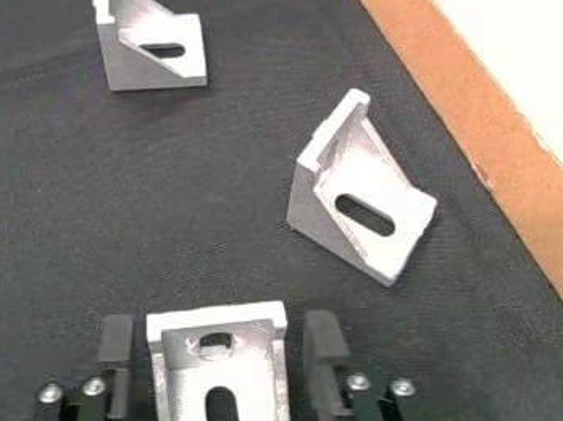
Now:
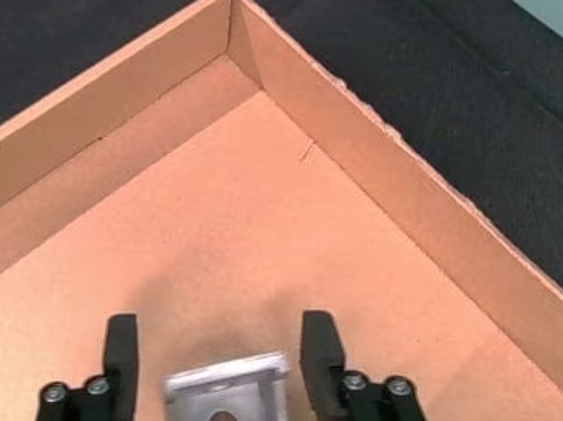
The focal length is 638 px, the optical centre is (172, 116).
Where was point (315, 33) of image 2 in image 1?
out of view
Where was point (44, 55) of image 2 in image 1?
out of view
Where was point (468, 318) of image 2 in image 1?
out of view
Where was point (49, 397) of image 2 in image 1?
on the gripper
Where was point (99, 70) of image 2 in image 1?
out of view
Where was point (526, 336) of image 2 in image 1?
out of view
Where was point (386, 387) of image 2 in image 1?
on the gripper
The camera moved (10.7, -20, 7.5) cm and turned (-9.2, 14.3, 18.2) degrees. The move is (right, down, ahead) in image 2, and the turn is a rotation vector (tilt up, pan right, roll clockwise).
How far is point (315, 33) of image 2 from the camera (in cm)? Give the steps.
Same point in image 1: out of view, so can't triangulate
Depth by eye ~ 27.5 cm
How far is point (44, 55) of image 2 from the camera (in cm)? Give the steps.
Same point in image 1: out of view, so can't triangulate
Depth by eye ~ 27.0 cm
